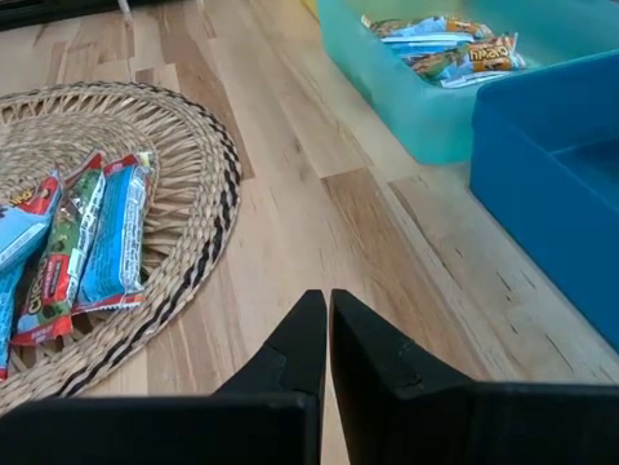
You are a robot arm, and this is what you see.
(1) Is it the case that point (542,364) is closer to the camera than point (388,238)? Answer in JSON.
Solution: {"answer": true}
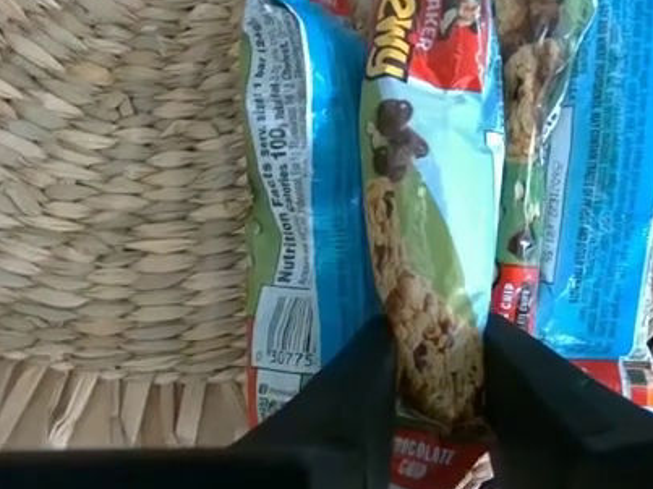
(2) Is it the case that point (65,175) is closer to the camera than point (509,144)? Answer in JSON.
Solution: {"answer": false}
